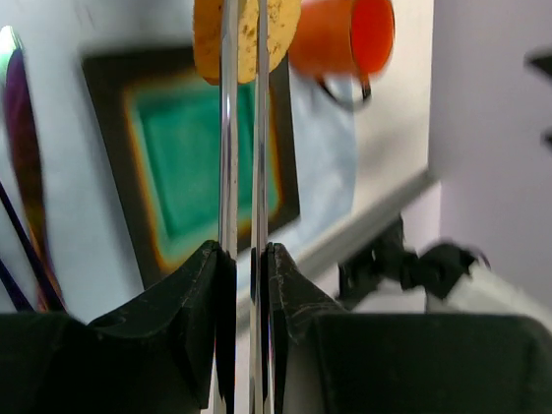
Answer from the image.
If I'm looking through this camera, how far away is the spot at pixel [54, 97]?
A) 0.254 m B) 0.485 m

A

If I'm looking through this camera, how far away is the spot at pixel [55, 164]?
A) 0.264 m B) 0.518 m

A

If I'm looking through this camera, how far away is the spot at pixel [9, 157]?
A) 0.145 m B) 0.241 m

B

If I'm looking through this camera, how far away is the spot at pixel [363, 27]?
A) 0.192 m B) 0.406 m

B

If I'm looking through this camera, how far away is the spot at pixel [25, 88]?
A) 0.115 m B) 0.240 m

B

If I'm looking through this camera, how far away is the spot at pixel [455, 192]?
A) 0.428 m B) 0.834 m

B

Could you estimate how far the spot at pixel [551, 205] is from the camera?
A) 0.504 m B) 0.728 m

B

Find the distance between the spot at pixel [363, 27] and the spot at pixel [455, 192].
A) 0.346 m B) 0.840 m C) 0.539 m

C

